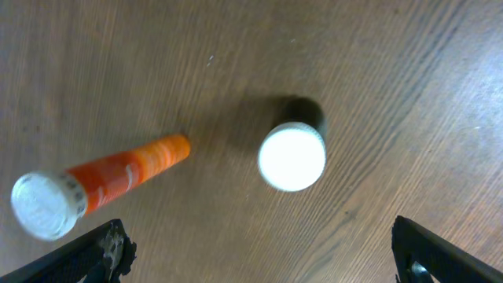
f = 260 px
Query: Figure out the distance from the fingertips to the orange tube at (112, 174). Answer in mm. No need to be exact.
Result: 101
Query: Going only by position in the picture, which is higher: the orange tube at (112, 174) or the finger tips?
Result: the orange tube at (112, 174)
